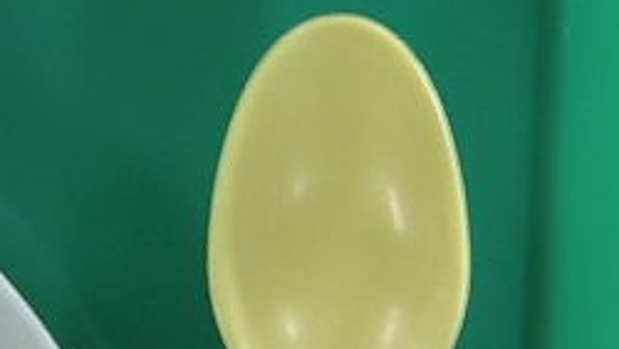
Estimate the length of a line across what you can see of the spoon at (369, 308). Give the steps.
Real size ≈ 3.3 cm
Edge pixels: (214, 308), (464, 308)
Apparent size = 464 − 214 = 250 px
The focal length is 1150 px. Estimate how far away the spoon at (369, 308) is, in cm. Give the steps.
Depth = focal length × real size ÷ apparent size = 1150 × 3.3 ÷ 250 = 15.2 cm
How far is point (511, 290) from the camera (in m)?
0.185
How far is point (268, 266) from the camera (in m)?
0.153
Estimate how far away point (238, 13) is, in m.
0.182
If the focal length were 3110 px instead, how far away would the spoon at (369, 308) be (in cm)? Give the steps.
Depth = focal length × real size ÷ apparent size = 3110 × 3.3 ÷ 250 = 41.1 cm
